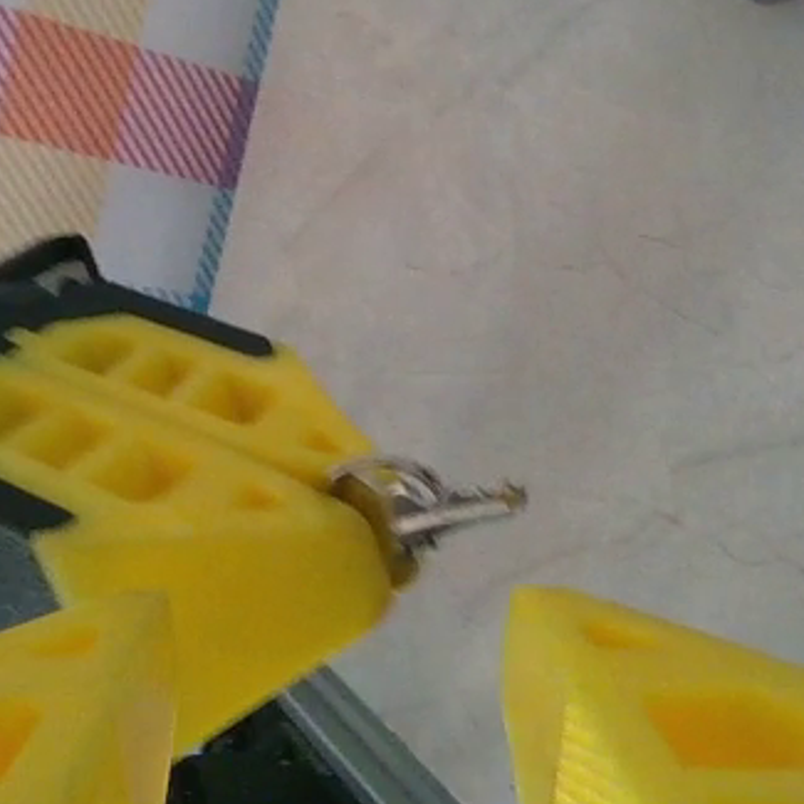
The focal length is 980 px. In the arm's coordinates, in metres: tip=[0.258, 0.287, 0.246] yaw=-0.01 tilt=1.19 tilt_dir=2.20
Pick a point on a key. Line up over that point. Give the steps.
Key: pixel (436, 508)
Spot straight below the gripper: right of the image
Gap right in the image ~ -0.007 m
Gap up in the image ~ 0.015 m
Image right, in the arm's axes = (cos(yaw), sin(yaw)) = (cos(-0.01), sin(-0.01)) = (1.000, -0.010)
Image up, in the arm's axes = (-sin(yaw), cos(yaw)) = (0.010, 1.000)
Move = gap right * image right + gap up * image up = -0.007 * (1.000, -0.010) + 0.015 * (0.010, 1.000) = (-0.007, 0.015) m
Goal = tip + move = (0.258, 0.287) + (-0.007, 0.015) = (0.251, 0.302) m
Distance to move = sqrt((-0.007)**2 + 0.015**2) = 0.017 m
Lined up already (within 0.02 m)? 0.017 < 0.02, so yes
